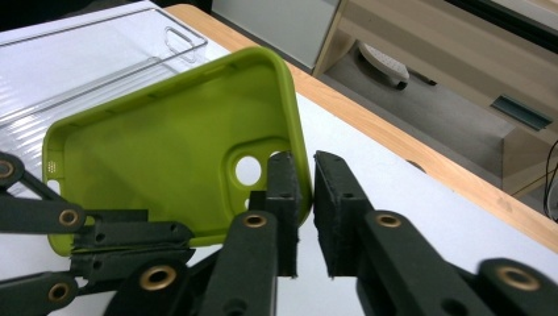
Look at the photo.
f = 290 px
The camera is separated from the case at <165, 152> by 14.2 centimeters.
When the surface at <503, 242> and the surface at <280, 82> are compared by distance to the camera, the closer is the surface at <280, 82>.
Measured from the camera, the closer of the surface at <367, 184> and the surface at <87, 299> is the surface at <87, 299>.
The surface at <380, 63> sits 175.6 centimeters from the camera.
